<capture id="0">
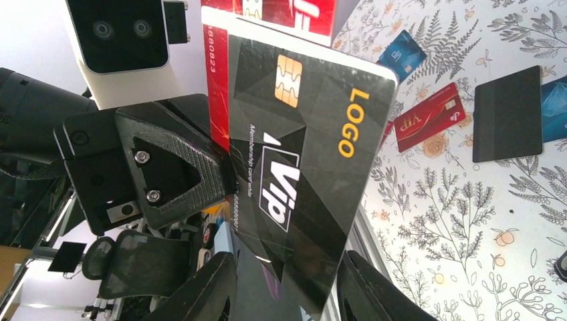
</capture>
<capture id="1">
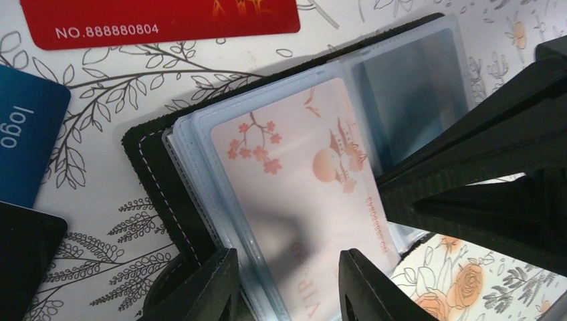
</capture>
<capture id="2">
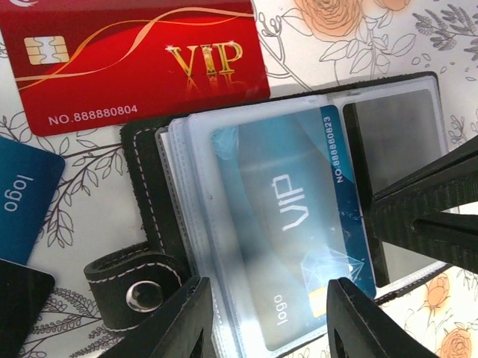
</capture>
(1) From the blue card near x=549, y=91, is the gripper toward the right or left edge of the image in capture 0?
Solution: left
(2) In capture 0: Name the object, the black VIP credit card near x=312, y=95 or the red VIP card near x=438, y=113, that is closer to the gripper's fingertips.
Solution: the black VIP credit card
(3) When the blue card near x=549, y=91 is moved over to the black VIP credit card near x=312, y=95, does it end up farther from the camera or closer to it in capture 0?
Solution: closer
